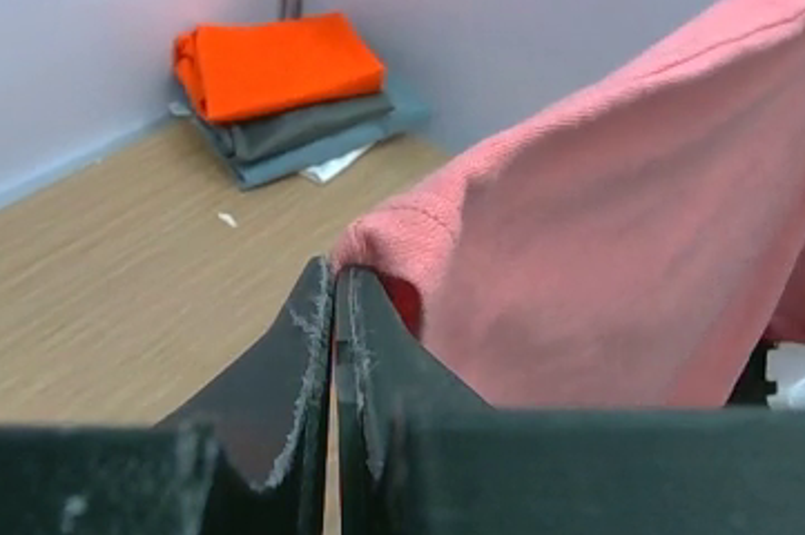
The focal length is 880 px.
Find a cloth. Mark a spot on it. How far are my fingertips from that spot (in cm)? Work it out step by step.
Where the fingertips would meet: at (339, 268), depth ≈ 14.9 cm
Cloth: at (239, 72), depth ≈ 107.0 cm
Forward = object depth - fingertip depth = 107.0 - 14.9 = 92.1 cm
Right of the fingertips ≈ -14.2 cm
Down from the fingertips ≈ -12.6 cm
Straight-line distance = sqrt(forward^2 + right^2 + down^2) = sqrt(92.1^2 + (-14.2)^2 + (-12.6)^2) = 94.0 cm
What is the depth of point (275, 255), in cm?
95.4
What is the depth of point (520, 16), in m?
1.041
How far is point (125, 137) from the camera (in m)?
1.108
